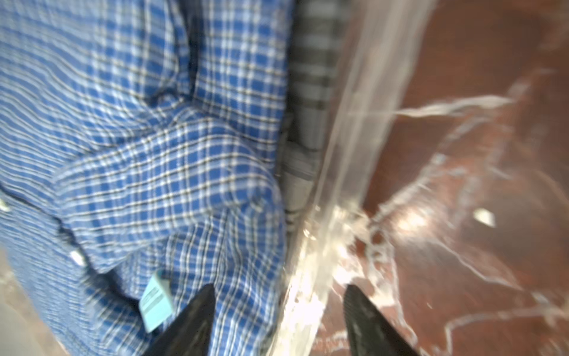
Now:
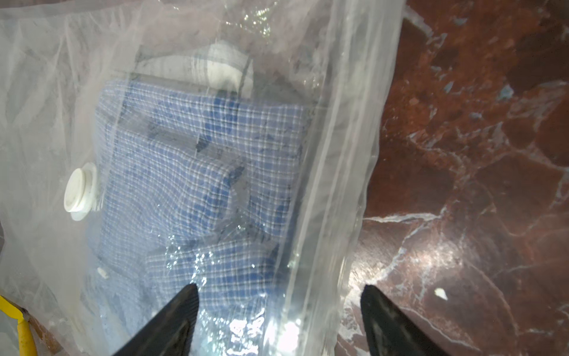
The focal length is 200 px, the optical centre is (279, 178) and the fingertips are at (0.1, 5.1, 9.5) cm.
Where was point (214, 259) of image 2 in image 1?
[152, 159]
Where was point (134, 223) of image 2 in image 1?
[28, 116]
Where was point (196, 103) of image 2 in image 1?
out of view
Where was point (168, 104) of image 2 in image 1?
out of view
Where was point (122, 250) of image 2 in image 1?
[21, 166]
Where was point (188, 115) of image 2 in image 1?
out of view
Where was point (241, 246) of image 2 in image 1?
[196, 131]
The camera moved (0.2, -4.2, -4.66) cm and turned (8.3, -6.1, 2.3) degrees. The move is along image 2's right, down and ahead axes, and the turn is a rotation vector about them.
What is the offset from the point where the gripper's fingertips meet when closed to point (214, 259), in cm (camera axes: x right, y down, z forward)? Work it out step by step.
Same point in image 1: (152, 159)
Lens distortion: small, but non-square pixels can throw off triangulation
Depth: about 12.9 cm
Right of the camera: about -4.2 cm
Down from the camera: about 4.8 cm
Offset = (right, down, depth) - fingertips = (-4.2, 4.8, 12.9) - (0.1, 5.1, 9.5) = (-4.3, -0.3, 3.4) cm
Would closing now pinch that exact spot? no
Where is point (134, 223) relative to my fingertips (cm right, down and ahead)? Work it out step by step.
Same point in image 1: (28, 116)
Lens distortion: small, but non-square pixels can throw off triangulation
Depth: about 16.1 cm
Right of the camera: about -11.7 cm
Down from the camera: about 3.3 cm
Offset = (right, down, depth) - fingertips = (-11.7, 3.3, 16.1) - (0.1, 5.1, 9.5) = (-11.8, -1.8, 6.6) cm
Would closing now pinch that exact spot? no
